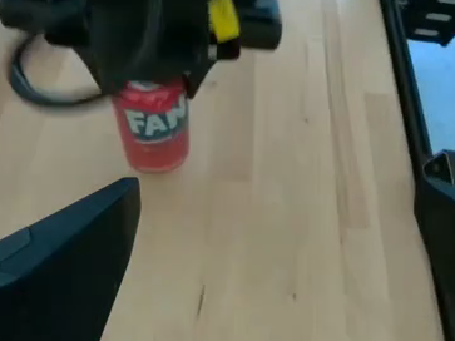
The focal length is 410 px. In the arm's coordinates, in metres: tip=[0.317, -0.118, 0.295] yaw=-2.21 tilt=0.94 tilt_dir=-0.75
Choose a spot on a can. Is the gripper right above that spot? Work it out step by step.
Can: at (157, 123)
Spot straight below the gripper: (199, 329)
Error right in the picture ≈ -0.050 m
Error up in the picture ≈ 0.144 m
Picture right, in the arm's axes = (cos(yaw), sin(yaw)) = (cos(-2.21), sin(-2.21)) = (-0.597, -0.803)
Picture up, in the arm's axes = (-sin(yaw), cos(yaw)) = (0.803, -0.597)
Move = error right × picture right + error up × picture up = -0.050 × (-0.597, -0.803) + 0.144 × (0.803, -0.597) = (0.145, -0.046) m
New position = tip + move = (0.317, -0.118) + (0.145, -0.046) = (0.462, -0.164) m
Length of the move = √(0.145² + (-0.046)²) = 0.152 m
Lined up (within 0.02 m)? 0.152 ≥ 0.02, so no
